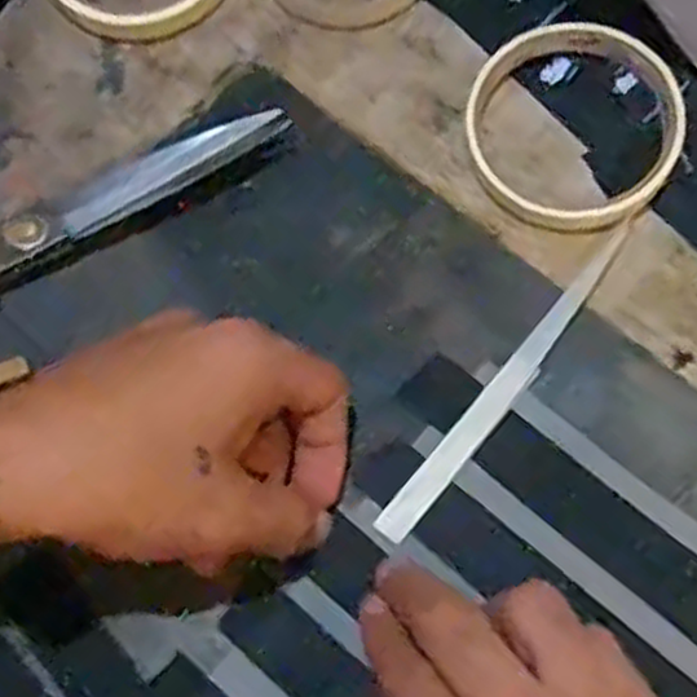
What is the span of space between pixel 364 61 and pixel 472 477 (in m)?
0.186

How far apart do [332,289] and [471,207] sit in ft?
0.218

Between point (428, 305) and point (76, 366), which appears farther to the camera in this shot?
point (428, 305)

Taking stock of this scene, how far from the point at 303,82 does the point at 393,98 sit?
0.039m

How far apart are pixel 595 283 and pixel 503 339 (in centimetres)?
4.3

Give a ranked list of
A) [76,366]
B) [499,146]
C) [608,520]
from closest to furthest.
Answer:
[76,366] < [608,520] < [499,146]

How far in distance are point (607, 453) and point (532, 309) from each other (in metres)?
0.063

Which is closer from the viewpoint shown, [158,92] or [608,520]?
[608,520]

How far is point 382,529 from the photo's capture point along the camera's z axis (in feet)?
1.145

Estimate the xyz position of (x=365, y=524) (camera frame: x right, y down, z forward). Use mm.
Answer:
(6, 64, 349)

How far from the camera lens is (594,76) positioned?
40.6 centimetres

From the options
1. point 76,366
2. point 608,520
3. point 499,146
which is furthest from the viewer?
point 499,146

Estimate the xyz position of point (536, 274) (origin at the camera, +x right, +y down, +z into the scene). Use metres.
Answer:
(0.074, -0.029, 0.381)

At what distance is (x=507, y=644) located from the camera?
0.280 metres

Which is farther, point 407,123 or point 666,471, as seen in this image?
point 407,123

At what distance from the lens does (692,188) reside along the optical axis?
0.389 m

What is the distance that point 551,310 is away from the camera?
37.5 centimetres

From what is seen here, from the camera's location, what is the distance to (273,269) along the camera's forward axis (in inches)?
15.15

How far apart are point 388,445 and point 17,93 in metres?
0.220

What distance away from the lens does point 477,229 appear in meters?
0.389

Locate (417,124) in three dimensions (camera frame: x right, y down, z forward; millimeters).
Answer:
(29, -94, 408)

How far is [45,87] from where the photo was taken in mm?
413

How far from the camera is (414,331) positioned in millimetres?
375
